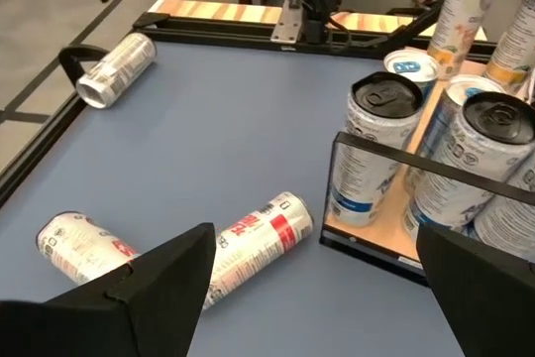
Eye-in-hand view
To centre the black lid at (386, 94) in the frame, would a right or left pan of the camera help? -> right
Which sideways direction, right or left, would not bring the gripper nearer to the black lid as the camera sees it? -> left
